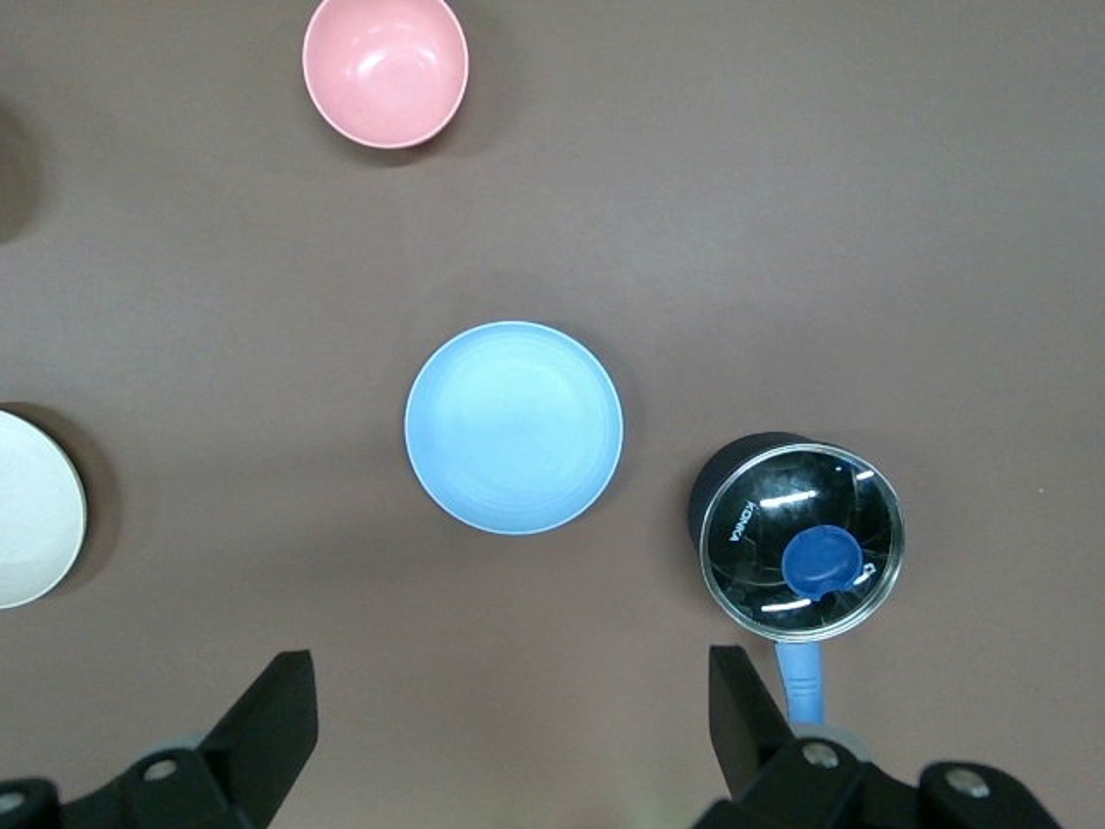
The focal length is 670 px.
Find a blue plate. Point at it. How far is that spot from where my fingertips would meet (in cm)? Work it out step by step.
Where the fingertips would meet: pixel (512, 660), depth ≈ 16.4 cm
Blue plate: pixel (513, 427), depth ≈ 63.7 cm
Forward = object depth − fingertip depth = 63.7 − 16.4 = 47.3 cm
Right of the fingertips ≈ -3.0 cm
Down from the fingertips ≈ -5.0 cm
Total distance = √(forward² + right² + down²) = √(47.3² + (-3.0)² + (-5.0)²) = 47.7 cm
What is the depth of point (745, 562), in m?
0.531
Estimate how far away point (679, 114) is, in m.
0.593
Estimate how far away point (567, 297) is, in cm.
62.0
